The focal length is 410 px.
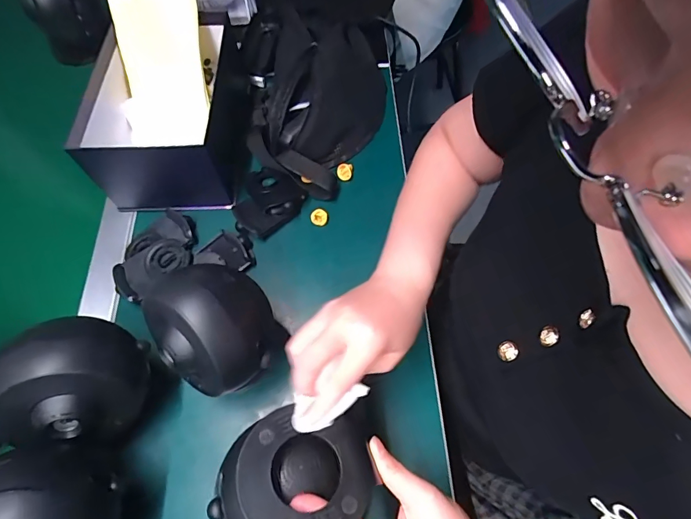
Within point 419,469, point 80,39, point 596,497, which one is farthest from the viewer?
point 80,39

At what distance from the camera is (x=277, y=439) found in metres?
0.29

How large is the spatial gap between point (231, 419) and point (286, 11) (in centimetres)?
55.5

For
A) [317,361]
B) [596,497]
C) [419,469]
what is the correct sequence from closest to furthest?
[596,497], [317,361], [419,469]

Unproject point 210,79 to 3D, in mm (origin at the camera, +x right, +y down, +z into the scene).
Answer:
(-178, -237, 542)

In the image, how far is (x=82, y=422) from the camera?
0.33 m

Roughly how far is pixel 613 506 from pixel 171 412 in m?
0.37

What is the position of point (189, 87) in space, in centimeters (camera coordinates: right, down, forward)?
(-26.4, -29.0, 69.6)

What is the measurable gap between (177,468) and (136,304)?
6.81 inches

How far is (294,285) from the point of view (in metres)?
0.46

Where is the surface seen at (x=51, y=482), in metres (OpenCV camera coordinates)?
(-0.202, 0.153, 0.282)

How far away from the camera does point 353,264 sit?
0.47 meters

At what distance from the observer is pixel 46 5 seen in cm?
53.6

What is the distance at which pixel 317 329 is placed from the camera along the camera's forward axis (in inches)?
11.95

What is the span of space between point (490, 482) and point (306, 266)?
1.072 feet

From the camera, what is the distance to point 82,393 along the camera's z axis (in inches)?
12.75

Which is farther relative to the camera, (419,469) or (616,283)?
(419,469)

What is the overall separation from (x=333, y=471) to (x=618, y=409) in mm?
188

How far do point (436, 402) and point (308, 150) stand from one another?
0.33 m

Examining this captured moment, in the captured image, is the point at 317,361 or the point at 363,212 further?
the point at 363,212

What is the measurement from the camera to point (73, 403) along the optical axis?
1.056 feet

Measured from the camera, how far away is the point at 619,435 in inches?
8.20

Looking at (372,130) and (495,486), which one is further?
(372,130)
